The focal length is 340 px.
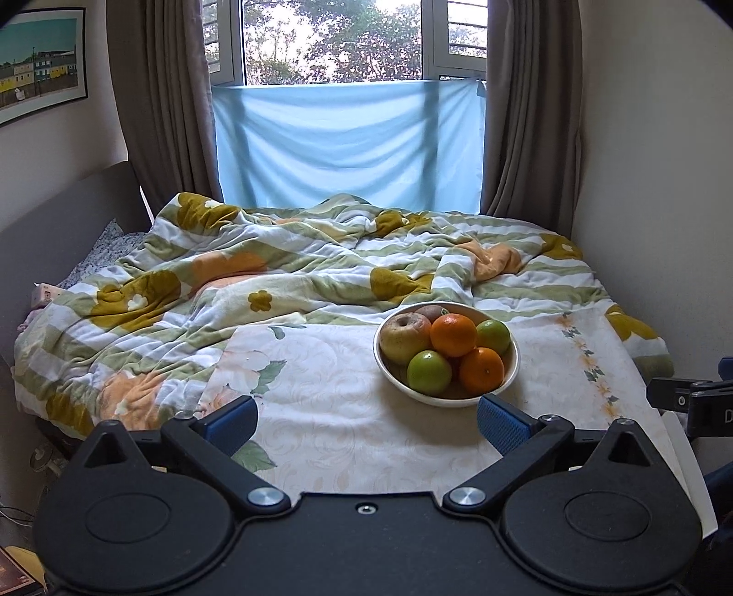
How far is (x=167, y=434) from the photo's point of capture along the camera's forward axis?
8.2cm

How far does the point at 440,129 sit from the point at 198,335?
1.332 metres

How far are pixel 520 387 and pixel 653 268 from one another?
841mm

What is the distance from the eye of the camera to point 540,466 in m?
0.074

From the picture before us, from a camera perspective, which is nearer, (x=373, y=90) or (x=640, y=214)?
(x=640, y=214)

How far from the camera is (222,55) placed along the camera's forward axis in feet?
3.748

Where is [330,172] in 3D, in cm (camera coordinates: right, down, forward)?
(-17.1, -70.5, 151.6)

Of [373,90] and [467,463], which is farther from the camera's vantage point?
[373,90]

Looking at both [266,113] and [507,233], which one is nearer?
[507,233]

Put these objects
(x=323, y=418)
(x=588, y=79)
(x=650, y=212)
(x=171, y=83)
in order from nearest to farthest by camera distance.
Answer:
(x=323, y=418) < (x=650, y=212) < (x=588, y=79) < (x=171, y=83)

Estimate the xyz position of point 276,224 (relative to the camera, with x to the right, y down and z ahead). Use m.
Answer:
(-0.298, -0.314, 1.069)

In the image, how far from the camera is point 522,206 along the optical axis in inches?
55.18

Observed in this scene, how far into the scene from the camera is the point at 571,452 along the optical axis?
8.3cm

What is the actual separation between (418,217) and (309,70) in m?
0.866

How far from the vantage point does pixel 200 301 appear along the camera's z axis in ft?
2.866

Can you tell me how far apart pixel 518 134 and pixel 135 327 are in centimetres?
156.8

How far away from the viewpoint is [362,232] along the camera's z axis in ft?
3.934

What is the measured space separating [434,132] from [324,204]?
622 mm

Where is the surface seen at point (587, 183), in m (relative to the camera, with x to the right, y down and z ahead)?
(0.923, -0.573, 1.129)

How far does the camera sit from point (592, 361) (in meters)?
0.442

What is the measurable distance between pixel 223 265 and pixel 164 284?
0.202m

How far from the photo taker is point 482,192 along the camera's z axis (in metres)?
1.469

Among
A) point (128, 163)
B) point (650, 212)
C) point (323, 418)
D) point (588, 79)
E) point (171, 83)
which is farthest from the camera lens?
point (128, 163)
